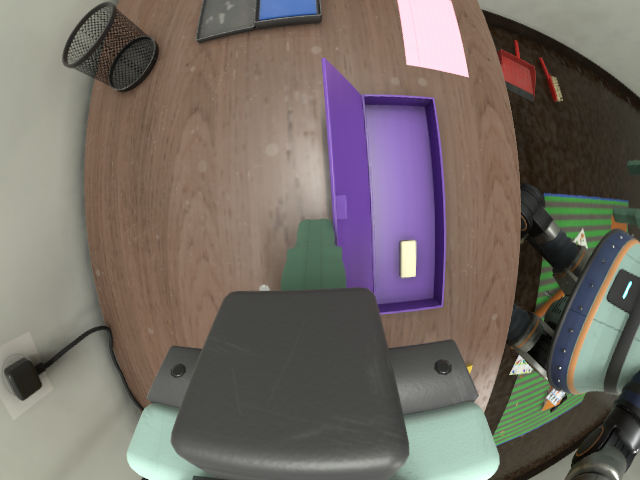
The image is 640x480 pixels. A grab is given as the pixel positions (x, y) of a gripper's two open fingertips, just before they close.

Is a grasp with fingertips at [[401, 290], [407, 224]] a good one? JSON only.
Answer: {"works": true}

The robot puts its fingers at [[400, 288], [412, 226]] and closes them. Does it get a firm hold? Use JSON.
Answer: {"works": true}

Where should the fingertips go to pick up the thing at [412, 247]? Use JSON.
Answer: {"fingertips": [[386, 258], [423, 257]]}

